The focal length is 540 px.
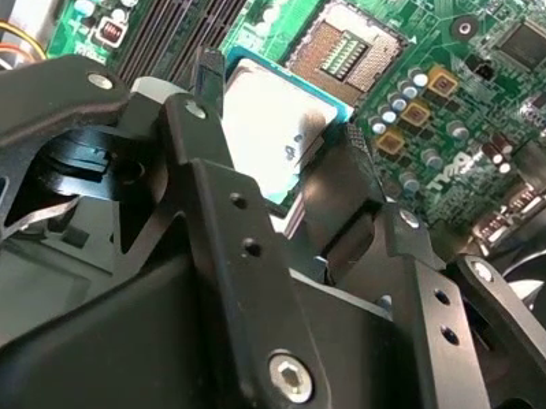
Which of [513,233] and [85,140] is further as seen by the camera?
[513,233]

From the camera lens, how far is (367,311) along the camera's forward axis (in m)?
0.095

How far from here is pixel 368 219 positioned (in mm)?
128

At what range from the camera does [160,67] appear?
0.238m

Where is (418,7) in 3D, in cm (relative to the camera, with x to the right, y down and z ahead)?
(6.2, -8.4, 22.9)

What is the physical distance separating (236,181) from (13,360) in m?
0.046

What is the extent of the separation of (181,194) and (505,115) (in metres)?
0.216

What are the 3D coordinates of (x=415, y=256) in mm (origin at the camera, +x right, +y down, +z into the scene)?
(29, 10, 114)

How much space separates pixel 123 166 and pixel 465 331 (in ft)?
0.230

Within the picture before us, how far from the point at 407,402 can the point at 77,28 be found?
0.213 metres

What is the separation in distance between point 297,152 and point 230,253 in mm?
82

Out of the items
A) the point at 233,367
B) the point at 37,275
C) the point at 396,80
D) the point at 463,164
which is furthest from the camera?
the point at 37,275

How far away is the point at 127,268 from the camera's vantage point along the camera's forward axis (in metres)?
0.100

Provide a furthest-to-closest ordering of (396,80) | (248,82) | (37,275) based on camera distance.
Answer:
(37,275)
(396,80)
(248,82)

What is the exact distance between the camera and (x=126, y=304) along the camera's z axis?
0.071 m

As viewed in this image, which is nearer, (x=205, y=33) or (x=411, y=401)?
(x=411, y=401)

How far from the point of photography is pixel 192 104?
0.113 m

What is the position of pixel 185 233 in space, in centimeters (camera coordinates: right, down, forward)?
(-1.5, 0.5, 9.0)

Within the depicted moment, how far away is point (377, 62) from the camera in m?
0.242

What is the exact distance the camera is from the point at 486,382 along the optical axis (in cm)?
11.4

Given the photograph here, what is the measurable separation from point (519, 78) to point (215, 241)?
0.219m

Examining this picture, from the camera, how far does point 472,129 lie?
26.7cm

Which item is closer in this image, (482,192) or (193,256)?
(193,256)
